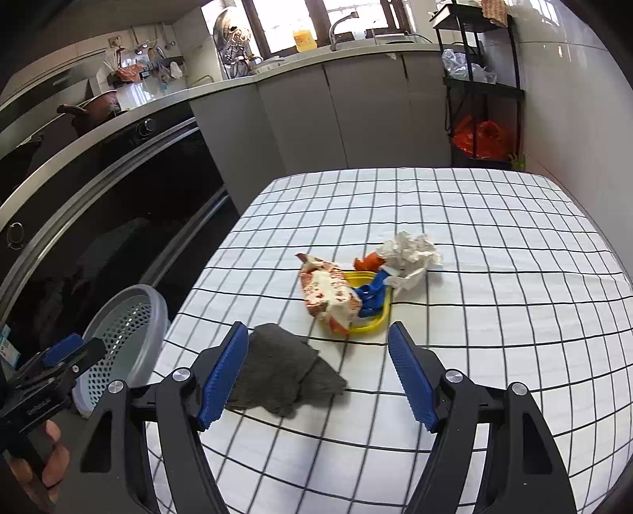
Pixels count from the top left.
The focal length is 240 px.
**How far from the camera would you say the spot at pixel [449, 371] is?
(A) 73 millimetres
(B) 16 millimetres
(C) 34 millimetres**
A

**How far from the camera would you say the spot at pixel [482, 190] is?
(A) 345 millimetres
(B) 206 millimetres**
A

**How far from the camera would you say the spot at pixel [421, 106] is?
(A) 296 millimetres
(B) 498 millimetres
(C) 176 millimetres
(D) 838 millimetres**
D

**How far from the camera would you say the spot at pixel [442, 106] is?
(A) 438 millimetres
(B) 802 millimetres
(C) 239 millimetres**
B

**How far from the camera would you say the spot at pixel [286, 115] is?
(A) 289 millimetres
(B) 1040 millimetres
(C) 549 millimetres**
B

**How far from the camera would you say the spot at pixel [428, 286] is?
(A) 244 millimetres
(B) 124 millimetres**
A

